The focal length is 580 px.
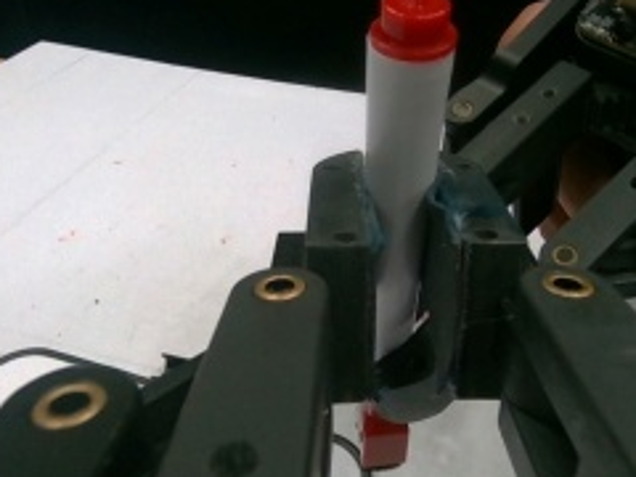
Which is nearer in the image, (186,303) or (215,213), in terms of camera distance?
(186,303)

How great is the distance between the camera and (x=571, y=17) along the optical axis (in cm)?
15.8

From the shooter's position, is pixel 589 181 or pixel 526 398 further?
pixel 589 181

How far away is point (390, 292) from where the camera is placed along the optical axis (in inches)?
4.20

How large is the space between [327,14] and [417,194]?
0.769 m

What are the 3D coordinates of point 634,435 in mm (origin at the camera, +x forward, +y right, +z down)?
(51, 29, 18)

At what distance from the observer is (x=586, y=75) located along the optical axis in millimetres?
145

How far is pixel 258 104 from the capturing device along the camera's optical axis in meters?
0.432

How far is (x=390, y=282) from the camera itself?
106 millimetres

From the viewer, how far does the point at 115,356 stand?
24.8cm

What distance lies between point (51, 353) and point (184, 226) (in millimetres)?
98

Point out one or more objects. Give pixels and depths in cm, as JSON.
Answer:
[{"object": "red-capped marker", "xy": [406, 147], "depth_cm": 9.1}]

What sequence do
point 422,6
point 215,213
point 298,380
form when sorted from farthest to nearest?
point 215,213, point 422,6, point 298,380

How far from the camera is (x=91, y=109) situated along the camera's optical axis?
0.424 metres

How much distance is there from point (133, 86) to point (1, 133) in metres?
0.103

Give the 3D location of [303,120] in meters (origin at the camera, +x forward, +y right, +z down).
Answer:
(0.413, -0.010, -0.084)

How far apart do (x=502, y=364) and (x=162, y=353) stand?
0.190 m

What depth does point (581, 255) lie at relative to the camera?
12.3cm
